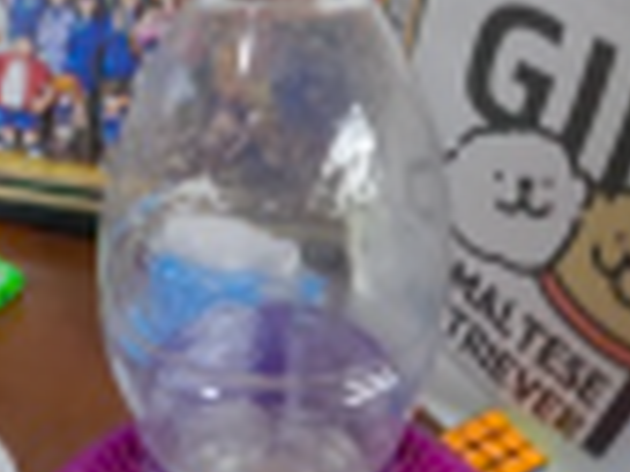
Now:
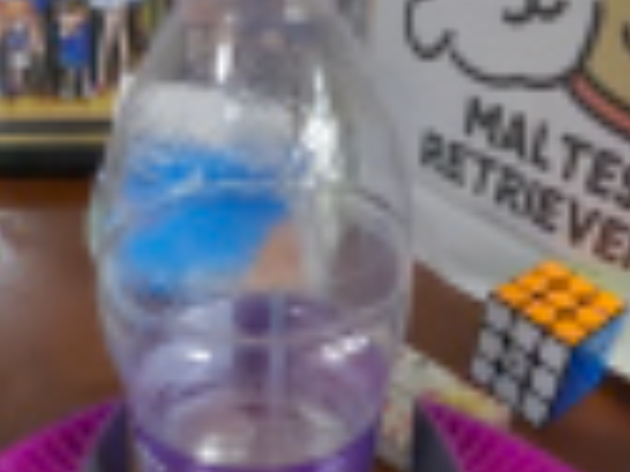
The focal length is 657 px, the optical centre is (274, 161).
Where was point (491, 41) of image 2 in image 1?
[482, 220]
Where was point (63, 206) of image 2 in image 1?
[91, 271]
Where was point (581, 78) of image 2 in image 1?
[550, 275]
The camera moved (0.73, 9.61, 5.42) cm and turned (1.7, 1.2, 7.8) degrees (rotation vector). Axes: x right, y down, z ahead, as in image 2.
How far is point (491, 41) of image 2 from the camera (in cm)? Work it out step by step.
In image 1: (482, 220)
Lens distortion: too large to triangulate
Depth ≈ 33.9 cm
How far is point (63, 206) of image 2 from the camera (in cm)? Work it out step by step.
In image 1: (91, 271)
Lens distortion: too large to triangulate
Depth ≈ 47.5 cm
